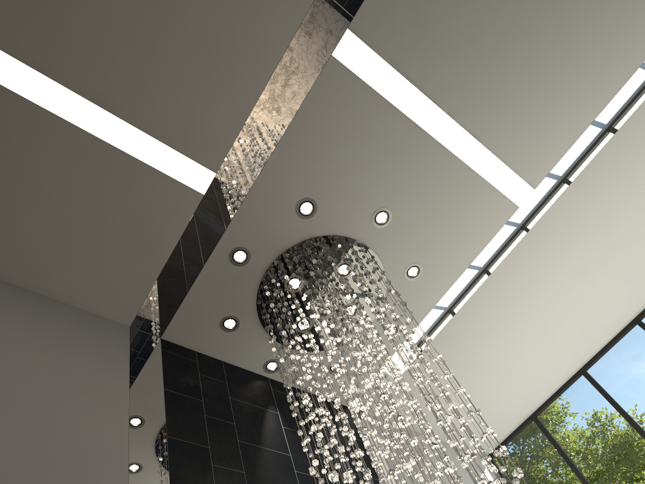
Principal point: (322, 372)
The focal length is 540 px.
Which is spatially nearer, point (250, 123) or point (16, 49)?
point (16, 49)

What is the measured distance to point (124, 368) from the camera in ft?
14.7

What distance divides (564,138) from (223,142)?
3.04m

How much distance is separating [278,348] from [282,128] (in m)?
1.71

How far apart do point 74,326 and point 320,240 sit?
7.29 ft

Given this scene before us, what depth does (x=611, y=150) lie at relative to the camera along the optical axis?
16.6 feet

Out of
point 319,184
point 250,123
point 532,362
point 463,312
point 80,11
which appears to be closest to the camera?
point 80,11

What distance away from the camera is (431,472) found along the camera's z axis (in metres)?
3.85

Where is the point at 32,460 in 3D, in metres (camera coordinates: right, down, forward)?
(-1.76, 0.54, 3.30)

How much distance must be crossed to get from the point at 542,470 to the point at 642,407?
1.43 meters

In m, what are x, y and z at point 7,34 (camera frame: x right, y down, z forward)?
(-1.98, -2.12, 3.41)

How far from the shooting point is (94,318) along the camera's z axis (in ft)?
15.5

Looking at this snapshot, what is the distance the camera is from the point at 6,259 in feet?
14.1

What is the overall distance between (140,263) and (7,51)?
5.44 feet

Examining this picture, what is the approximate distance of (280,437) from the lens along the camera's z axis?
5.07 m

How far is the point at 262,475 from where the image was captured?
4499 millimetres

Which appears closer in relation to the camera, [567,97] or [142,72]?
[142,72]

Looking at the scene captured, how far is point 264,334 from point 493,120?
9.16 ft

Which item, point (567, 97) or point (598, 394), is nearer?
point (567, 97)

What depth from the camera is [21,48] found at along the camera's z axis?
11.4ft

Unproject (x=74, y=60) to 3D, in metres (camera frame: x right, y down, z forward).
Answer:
(-1.64, -2.05, 3.58)

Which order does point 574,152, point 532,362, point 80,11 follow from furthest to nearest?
point 532,362 > point 574,152 > point 80,11

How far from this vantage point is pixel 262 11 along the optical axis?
3.68 m
